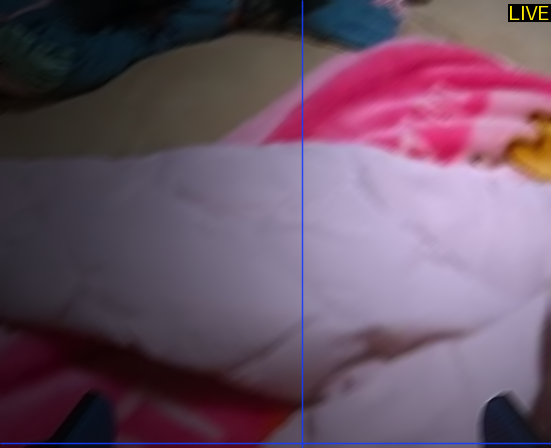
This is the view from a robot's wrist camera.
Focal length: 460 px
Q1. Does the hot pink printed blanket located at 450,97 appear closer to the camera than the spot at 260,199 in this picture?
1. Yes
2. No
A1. 2. No

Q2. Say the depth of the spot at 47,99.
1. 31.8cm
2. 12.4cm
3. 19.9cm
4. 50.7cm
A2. 4. 50.7cm

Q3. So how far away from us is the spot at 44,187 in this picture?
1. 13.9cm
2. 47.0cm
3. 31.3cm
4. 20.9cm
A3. 3. 31.3cm

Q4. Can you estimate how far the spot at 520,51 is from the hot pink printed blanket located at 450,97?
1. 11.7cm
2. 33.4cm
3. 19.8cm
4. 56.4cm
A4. 2. 33.4cm

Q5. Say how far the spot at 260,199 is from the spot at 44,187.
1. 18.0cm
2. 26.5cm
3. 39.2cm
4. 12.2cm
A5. 1. 18.0cm

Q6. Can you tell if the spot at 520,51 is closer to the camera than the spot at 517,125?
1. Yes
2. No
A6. 2. No

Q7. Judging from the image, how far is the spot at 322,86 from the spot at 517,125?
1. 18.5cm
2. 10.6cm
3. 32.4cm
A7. 1. 18.5cm

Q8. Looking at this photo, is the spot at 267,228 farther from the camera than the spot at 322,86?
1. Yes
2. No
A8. 2. No

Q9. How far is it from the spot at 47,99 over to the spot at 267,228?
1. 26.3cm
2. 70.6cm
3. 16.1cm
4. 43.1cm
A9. 4. 43.1cm

